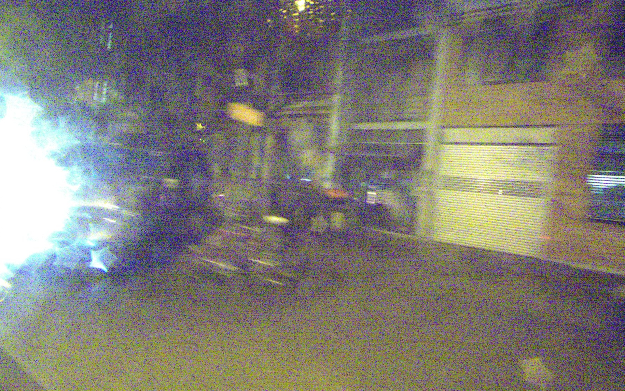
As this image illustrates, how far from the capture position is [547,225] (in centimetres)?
922

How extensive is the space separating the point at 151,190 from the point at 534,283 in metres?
7.41

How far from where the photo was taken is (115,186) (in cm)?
454

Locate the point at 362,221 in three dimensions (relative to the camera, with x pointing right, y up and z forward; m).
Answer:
(1.87, -0.64, 12.28)

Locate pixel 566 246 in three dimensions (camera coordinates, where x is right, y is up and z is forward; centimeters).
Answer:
(701, -113, 891)

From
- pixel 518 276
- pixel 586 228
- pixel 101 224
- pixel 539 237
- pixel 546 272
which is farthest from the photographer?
pixel 539 237

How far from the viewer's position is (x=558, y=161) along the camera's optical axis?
9.05m

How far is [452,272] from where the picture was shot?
6.86 metres

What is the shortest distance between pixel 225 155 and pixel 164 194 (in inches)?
430

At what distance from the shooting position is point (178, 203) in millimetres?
5792

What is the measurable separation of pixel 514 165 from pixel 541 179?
80 cm

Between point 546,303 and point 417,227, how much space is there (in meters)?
7.74

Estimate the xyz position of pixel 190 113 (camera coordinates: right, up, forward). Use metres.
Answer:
(-6.30, 4.48, 16.46)

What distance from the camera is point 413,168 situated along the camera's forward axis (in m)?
13.1

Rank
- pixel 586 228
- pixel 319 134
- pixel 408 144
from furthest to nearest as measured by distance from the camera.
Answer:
pixel 319 134
pixel 408 144
pixel 586 228

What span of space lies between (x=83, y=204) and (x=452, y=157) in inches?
398

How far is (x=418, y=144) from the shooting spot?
11.3 m

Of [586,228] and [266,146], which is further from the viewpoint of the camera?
[266,146]

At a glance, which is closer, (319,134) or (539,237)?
(539,237)

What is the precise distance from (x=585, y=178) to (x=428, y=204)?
4.15 meters

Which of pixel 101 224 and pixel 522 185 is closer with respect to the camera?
pixel 101 224

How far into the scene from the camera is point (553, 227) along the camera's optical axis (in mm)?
9066

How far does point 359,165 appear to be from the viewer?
12509 millimetres
